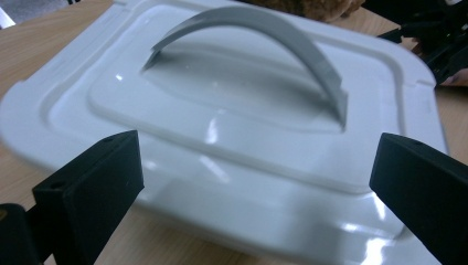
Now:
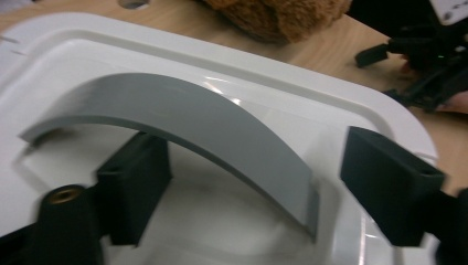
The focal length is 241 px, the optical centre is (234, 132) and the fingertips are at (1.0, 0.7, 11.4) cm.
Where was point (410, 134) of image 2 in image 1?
[415, 67]
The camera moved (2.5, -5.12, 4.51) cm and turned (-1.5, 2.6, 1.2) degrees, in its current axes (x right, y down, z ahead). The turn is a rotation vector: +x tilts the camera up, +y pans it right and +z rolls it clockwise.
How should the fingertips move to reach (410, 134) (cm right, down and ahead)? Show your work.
Same point in image 1: (415, 67)
Lens distortion: small
Corrected for the turn = (415, 67) rotated by (1.5, -2.6, -1.2) degrees = (398, 59)
Disparity in y = 59 - 134 = -75 px
Pixels from centre = 59 - 132 = -73 px
Depth = (focal length * move down - pixels from centre * move ahead) / disparity = (241 * (-5.12) - (-73) * 4.51) / (-75) = (-1233.92 - (-329.23)) / (-75) = -904.69 / (-75) = 12.1 cm
Right of the camera = (x - centre x) * depth / focal length = (410 - 234) * 12.1 / 241 = 8.8 cm
Down from the camera = (y - centre y) * depth / focal length = (134 - 132) * 12.1 / 241 = 0.1 cm
From the fingertips = (right, down, depth) - fingertips = (8.8, 0.1, 12.1) - (1.0, 0.7, 11.4) = (7.8, -0.6, 0.7) cm
If I closed now, would that point be between the fingertips? no
